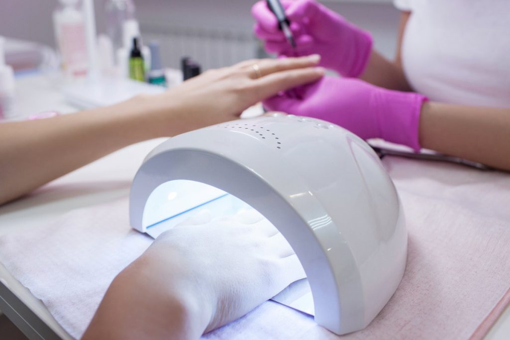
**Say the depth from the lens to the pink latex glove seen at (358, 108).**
71.3 centimeters

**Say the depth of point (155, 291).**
46.2 centimeters

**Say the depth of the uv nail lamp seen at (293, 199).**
46.3 centimeters

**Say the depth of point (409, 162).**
71.9 centimeters

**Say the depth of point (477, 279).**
52.2 centimeters

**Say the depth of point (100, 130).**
66.2 centimeters

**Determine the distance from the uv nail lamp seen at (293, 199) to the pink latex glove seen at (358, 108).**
27.9 centimeters

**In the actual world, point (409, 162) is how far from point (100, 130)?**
33.4 centimeters

